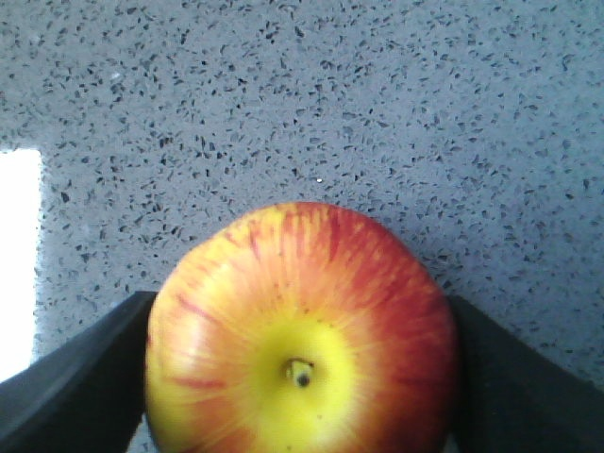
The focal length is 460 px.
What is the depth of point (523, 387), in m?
0.08
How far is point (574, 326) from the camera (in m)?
0.15
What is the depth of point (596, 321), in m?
0.15
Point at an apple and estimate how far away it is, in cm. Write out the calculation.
Position in the image: (303, 335)
Opposite edges: (148, 327), (454, 327)
Apparent size = 454 - 148 = 306 px
Physical size ~ 6.2 cm
Distance from the camera = focal length * physical size / apparent size = 460 * 6.2 / 306 = 9.3 cm
